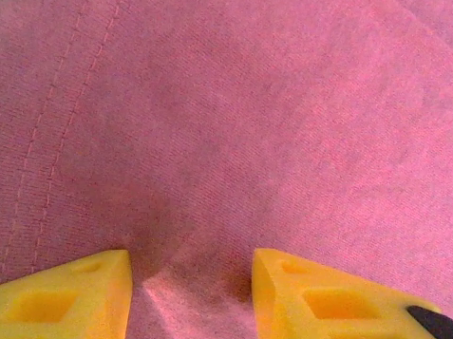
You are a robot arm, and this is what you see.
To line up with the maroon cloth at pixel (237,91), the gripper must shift right.
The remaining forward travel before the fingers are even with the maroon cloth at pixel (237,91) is 2.1 centimetres.
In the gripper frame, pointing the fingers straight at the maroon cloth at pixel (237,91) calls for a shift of 1.2 centimetres right and 3.9 centimetres up.
